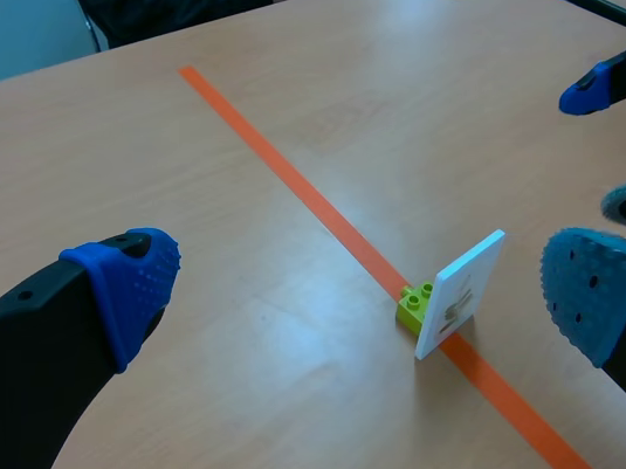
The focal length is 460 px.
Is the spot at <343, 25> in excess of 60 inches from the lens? nope
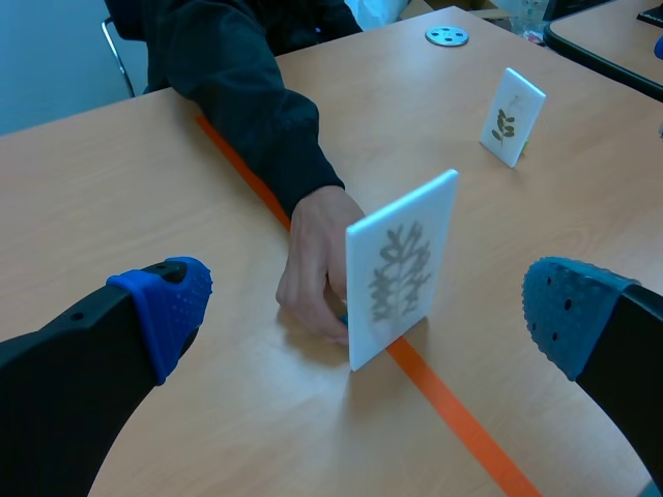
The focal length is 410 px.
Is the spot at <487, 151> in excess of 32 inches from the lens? nope
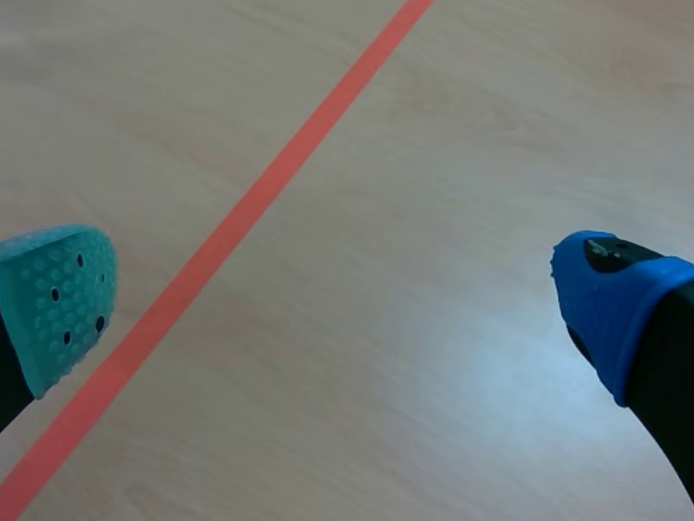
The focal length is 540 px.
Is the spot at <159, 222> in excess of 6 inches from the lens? yep
